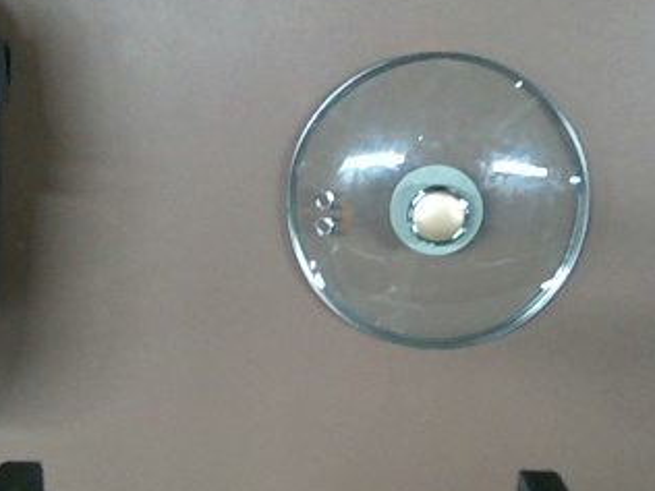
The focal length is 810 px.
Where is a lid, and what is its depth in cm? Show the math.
Location: (438, 175)
Endpoints: (287, 199), (587, 199)
Size in pixels = 587 - 287 = 300 px
Actual size ~ 24.0 cm
Depth = focal length * actual size / size in pixels = 810 * 24.0 / 300 = 64.8 cm
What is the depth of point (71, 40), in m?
0.65
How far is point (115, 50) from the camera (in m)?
0.65
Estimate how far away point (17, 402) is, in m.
0.70
